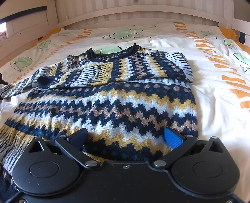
**Question:** Do you think the point at (197, 57) or the bed near (216, 99) is closer to the camera?
**Answer:** the bed near (216, 99)

**Question:** From this vantage point, how far off is the patterned sweater near (109, 101), in mm?
**Answer:** 159 millimetres

**Question:** Is the point at (162, 132) more in the foreground than the point at (189, 188)?
**Answer:** no

**Question:** Along the camera's depth axis, how much farther is the point at (61, 73) than the point at (30, 113), in mm?
**Answer:** 146 millimetres

**Question:** The patterned sweater near (109, 101) and the bed near (216, 99): distance, in mm?
**Answer:** 173 millimetres

**Question:** Tell me how much more distant the point at (78, 32) is than the point at (91, 77). In mm, please.
**Answer:** 624 millimetres

